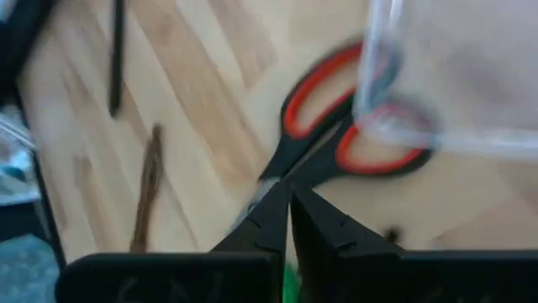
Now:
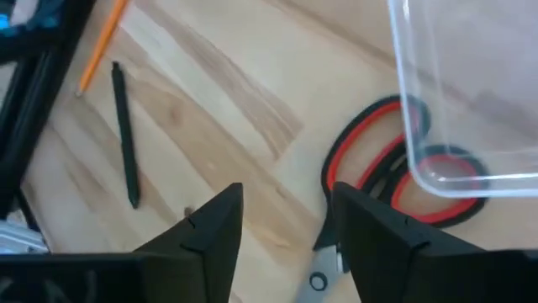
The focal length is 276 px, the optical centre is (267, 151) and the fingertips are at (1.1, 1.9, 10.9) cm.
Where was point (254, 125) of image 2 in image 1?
[233, 52]
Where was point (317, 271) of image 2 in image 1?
[254, 202]
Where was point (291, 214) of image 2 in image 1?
[247, 144]
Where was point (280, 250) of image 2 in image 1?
[232, 181]
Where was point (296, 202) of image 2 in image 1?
[253, 133]
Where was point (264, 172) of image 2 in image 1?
[232, 100]
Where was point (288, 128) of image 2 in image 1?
[264, 60]
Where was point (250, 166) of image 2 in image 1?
[222, 92]
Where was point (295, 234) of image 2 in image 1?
[247, 164]
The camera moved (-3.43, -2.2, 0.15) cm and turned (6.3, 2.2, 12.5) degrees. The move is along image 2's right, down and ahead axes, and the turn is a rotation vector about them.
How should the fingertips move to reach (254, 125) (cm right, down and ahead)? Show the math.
In image 1: (233, 52)
Lens distortion: small
Corrected for the turn = (233, 52) rotated by (-6.3, -2.2, -12.5) degrees = (207, 95)
Shift in x = 207 − 254 = -47 px
Pixels from centre = 207 − 267 = -60 px
Depth = (focal length × move right − pixels from centre × move ahead) / shift = (276 × (-3.43) − (-60) × 0.15) / (-47) = (-946.68 − (-9)) / (-47) = -937.68 / (-47) = 20.0 cm
Right of the camera = (x − centre x) × depth / focal length = (254 − 267) × 20.0 / 276 = -0.9 cm
Down from the camera = (y − centre y) × depth / focal length = (125 − 151) × 20.0 / 276 = -1.9 cm
From the fingertips = (right, down, depth) − fingertips = (-0.9, -1.9, 20.0) − (1.1, 1.9, 10.9) = (-2.0, -3.8, 9.1) cm
Would closing now pinch that exact spot? no
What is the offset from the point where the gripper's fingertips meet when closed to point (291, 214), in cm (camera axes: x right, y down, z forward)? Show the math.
In image 1: (247, 144)
Lens distortion: small
Corrected for the turn = (247, 144) rotated by (-6.3, -2.2, -12.5) degrees = (239, 180)
Shift in x = 239 − 291 = -52 px
Pixels from centre = 239 − 267 = -28 px
Depth = (focal length × move right − pixels from centre × move ahead) / shift = (276 × (-3.43) − (-28) × 0.15) / (-52) = (-946.68 − (-4.2)) / (-52) = -942.48 / (-52) = 18.1 cm
Right of the camera = (x − centre x) × depth / focal length = (291 − 267) × 18.1 / 276 = 1.6 cm
Down from the camera = (y − centre y) × depth / focal length = (214 − 151) × 18.1 / 276 = 4.1 cm
From the fingertips = (right, down, depth) − fingertips = (1.6, 4.1, 18.1) − (1.1, 1.9, 10.9) = (0.5, 2.2, 7.2) cm
Would closing now pinch that exact spot? no
